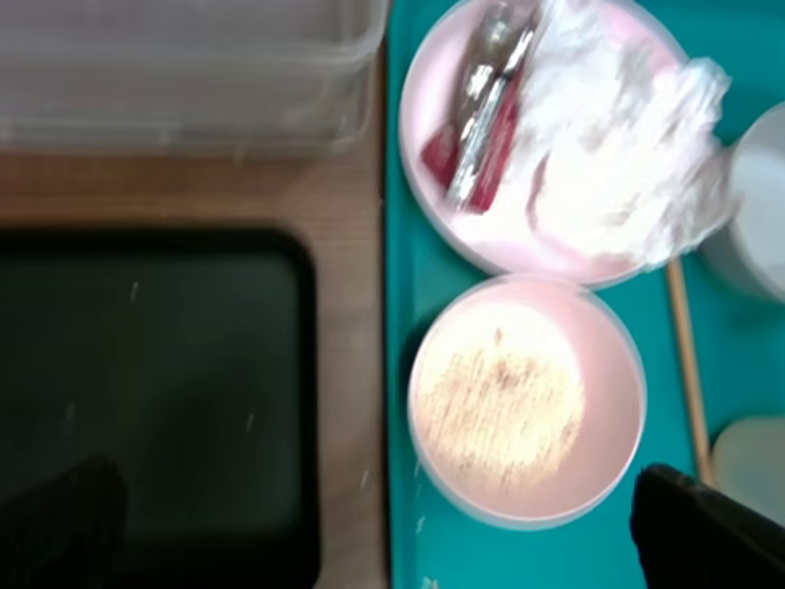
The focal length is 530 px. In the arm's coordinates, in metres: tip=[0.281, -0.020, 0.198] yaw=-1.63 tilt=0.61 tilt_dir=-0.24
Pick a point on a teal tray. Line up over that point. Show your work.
Teal tray: at (777, 41)
Spot straight below the gripper: (333, 407)
Offset right in the image ≈ 0.287 m
Offset up in the image ≈ 0.239 m
Image right, in the arm's axes = (cos(yaw), sin(yaw)) = (cos(-1.63), sin(-1.63)) = (-0.059, -0.998)
Image up, in the arm's axes = (-sin(yaw), cos(yaw)) = (0.998, -0.059)
Move = offset right × image right + offset up × image up = 0.287 × (-0.059, -0.998) + 0.239 × (0.998, -0.059) = (0.222, -0.301) m
New position = tip + move = (0.281, -0.020) + (0.222, -0.301) = (0.503, -0.321) m
Distance to move = √(0.222² + (-0.301)²) = 0.374 m
Lined up to begin with (within 0.02 m)? 0.374 ≥ 0.02, so no
